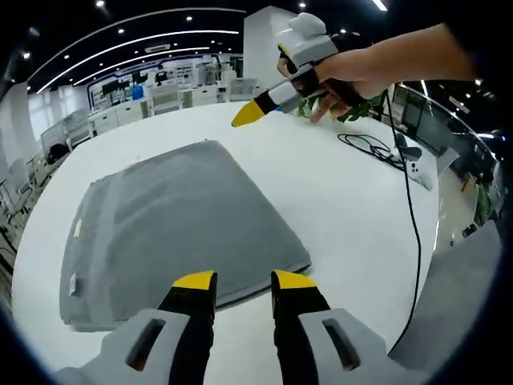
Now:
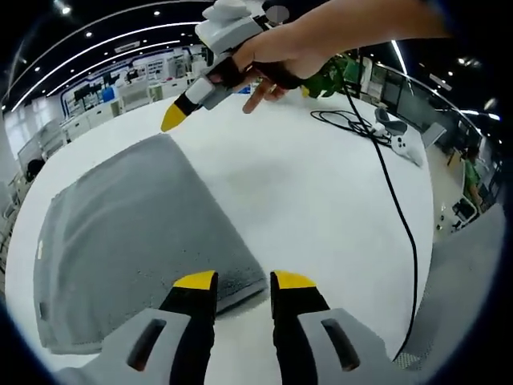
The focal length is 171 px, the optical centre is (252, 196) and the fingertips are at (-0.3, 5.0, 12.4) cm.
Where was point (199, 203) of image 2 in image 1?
[253, 204]
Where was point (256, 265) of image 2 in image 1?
[306, 254]
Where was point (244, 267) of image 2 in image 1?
[296, 254]
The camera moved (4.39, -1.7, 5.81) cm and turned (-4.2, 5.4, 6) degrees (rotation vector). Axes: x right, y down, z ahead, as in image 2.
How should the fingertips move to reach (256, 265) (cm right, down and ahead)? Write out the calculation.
Same point in image 1: (306, 254)
Lens distortion: small
Without the rotation = (306, 254) rotated by (4.2, -5.4, -6) degrees = (293, 234)
Disparity in x = 293 - 256 = 37 px
Pixels from centre = 293 - 252 = 41 px
Depth = (focal length * move right - pixels from centre * move ahead) / disparity = (171 * 4.39 - 41 * 5.81) / 37 = (750.69 - 238.21) / 37 = 512.48 / 37 = 13.9 cm
Right of the camera: about 0.3 cm
Down from the camera: about 5.9 cm
From the fingertips = (right, down, depth) - fingertips = (0.3, 5.9, 13.9) - (-0.3, 5.0, 12.4) = (0.6, 0.9, 1.5) cm
If I closed now, would that point be between the fingertips? maybe
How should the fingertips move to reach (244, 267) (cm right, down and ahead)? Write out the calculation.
Same point in image 1: (296, 254)
Lens distortion: too large to triangulate
Estimated depth: about 14.3 cm
Right of the camera: about -0.6 cm
Down from the camera: about 6.3 cm
From the fingertips = (right, down, depth) - fingertips = (-0.6, 6.3, 14.3) - (-0.3, 5.0, 12.4) = (-0.3, 1.3, 1.9) cm
If I closed now, would that point be between the fingertips? no
